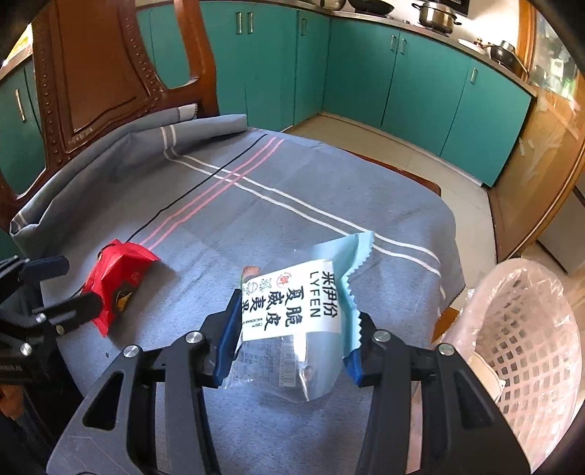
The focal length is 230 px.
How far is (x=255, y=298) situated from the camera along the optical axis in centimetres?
9.5

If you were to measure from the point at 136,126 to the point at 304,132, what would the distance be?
1.146m

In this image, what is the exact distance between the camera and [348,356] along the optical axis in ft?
0.242

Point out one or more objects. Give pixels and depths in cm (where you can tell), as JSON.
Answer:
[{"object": "pale-blue snack wrapper", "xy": [311, 314], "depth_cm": 7.7}, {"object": "white lattice basket", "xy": [527, 350]}, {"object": "worktop", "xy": [292, 204], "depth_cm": 22.1}]

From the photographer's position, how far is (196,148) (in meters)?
0.299

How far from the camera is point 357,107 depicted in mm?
1230

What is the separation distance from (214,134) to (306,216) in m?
0.199

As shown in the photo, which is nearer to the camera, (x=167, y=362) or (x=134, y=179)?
(x=167, y=362)

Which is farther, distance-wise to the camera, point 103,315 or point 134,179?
point 134,179

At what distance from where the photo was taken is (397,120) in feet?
3.718

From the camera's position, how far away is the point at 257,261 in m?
0.180

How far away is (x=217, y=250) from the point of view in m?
0.186

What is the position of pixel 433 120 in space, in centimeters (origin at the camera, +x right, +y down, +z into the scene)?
(84.6, -68.7, 99.1)

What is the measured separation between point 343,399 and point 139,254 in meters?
0.186

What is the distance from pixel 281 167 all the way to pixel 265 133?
0.088 m

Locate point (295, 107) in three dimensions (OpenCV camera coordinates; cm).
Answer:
(3.3, -72.5, 111.6)

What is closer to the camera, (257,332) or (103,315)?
(257,332)

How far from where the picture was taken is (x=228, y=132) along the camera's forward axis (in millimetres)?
306
